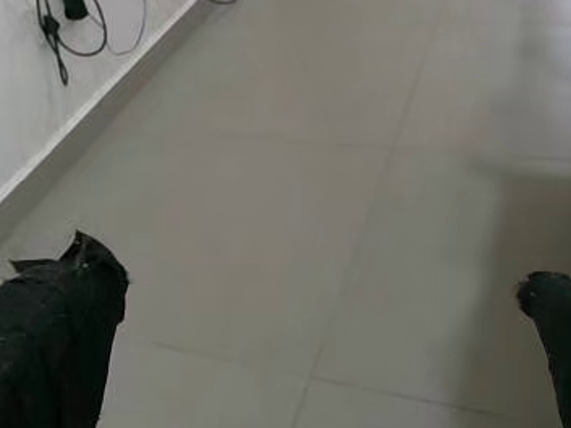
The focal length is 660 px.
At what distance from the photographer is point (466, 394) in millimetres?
895

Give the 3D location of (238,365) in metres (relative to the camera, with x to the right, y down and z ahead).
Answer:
(-0.070, 0.226, 0.984)

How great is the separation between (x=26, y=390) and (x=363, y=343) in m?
0.935

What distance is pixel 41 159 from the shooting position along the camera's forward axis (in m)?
1.389

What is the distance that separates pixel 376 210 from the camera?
1.189 metres

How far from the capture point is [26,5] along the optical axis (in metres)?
1.300

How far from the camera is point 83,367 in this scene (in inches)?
3.39

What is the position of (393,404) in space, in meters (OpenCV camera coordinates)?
(0.147, 0.260, 0.902)

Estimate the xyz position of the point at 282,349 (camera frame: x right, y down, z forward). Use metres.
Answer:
(-0.005, 0.203, 0.991)

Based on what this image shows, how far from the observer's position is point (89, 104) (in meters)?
1.516

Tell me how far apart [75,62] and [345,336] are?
0.884 m

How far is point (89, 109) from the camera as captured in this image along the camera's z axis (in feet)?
4.949

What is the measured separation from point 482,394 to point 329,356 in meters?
0.220

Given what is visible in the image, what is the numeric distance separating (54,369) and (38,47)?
4.597ft

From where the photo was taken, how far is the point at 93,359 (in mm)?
91

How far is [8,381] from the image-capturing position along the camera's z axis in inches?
2.61
